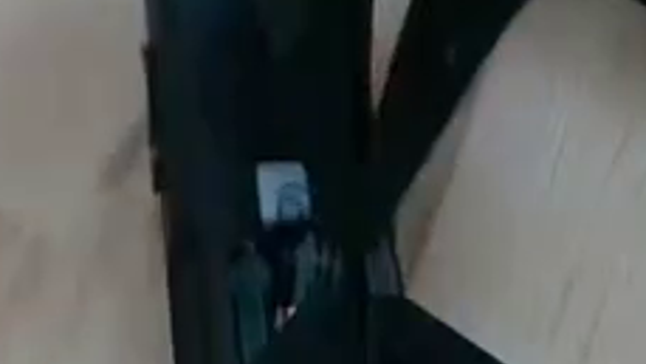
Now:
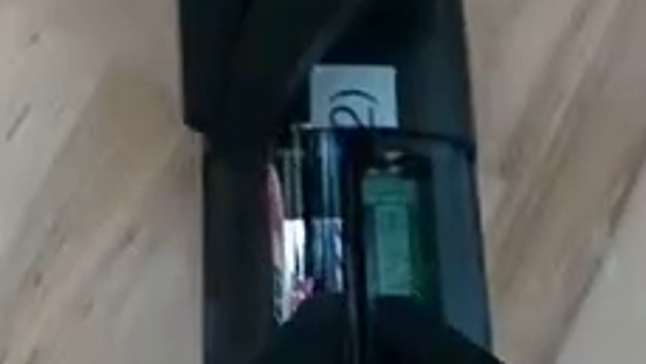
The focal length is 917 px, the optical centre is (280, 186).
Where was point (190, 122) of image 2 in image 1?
moved
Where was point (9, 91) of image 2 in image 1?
out of view
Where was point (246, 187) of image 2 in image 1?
moved
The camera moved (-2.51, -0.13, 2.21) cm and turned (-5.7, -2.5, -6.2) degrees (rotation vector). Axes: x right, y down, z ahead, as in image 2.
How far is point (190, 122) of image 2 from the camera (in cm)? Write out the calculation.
Same point in image 1: it moved, so can't triangulate
Depth: about 14.6 cm
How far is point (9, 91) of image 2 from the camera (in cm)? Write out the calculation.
Same point in image 1: out of view, so can't triangulate
Depth: about 15.0 cm
